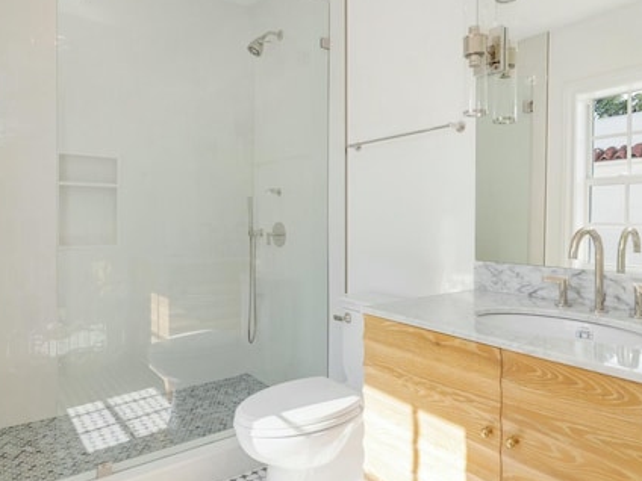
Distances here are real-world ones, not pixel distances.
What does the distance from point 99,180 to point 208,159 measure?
0.53 meters

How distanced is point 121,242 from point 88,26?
1.02 meters

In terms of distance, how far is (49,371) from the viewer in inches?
95.8

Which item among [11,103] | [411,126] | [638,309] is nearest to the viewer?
[638,309]

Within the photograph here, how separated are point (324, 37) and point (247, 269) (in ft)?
4.40

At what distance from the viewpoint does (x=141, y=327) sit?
7.40 feet

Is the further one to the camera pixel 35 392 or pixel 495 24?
pixel 35 392

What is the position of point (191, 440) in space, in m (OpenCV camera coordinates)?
(-0.56, 0.87, 2.03)

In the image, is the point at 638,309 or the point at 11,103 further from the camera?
the point at 11,103

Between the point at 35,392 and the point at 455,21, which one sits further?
the point at 35,392

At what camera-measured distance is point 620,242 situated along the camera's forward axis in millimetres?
1270

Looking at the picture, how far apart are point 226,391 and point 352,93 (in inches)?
66.4

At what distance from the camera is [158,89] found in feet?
7.71

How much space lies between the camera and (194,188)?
2.37 metres

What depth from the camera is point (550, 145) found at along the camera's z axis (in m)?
1.48

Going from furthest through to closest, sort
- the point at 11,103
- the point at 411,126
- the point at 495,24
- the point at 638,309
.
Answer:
the point at 11,103 > the point at 411,126 > the point at 495,24 > the point at 638,309

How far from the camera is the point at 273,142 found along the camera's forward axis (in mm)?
2486

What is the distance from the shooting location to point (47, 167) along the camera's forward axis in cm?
243

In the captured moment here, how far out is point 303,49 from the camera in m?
2.48

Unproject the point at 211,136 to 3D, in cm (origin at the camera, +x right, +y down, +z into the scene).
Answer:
(-57, -55, 241)

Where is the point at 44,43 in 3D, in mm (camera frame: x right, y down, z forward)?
(-1417, -1021, 2386)

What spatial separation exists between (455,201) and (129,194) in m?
1.58

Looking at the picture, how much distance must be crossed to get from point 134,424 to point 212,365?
1.64 feet
